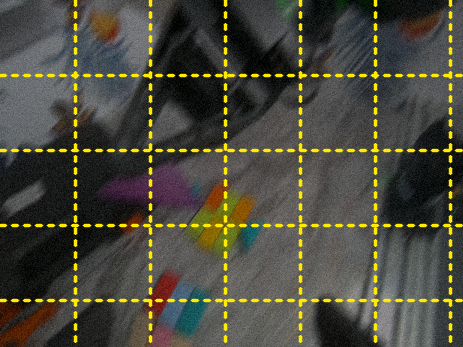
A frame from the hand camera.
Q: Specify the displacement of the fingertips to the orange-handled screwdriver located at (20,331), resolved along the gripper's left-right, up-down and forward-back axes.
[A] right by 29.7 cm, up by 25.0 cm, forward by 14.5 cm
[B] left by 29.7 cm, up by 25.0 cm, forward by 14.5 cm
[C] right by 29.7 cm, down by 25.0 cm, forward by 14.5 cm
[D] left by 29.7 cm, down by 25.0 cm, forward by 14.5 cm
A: D
